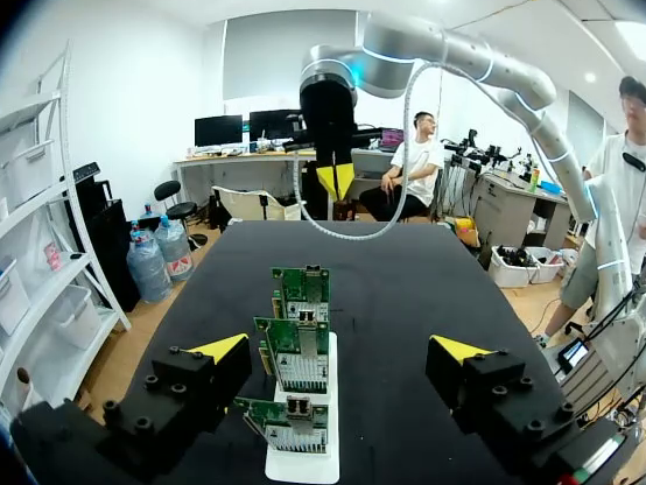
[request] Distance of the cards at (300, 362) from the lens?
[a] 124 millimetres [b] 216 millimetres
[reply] [b]
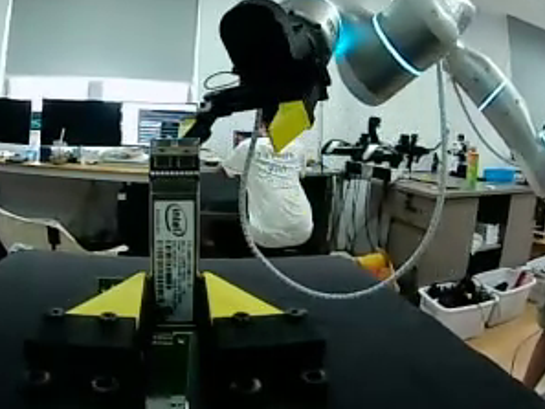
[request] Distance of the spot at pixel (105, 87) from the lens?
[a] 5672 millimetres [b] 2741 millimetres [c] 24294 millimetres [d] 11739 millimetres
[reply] [b]
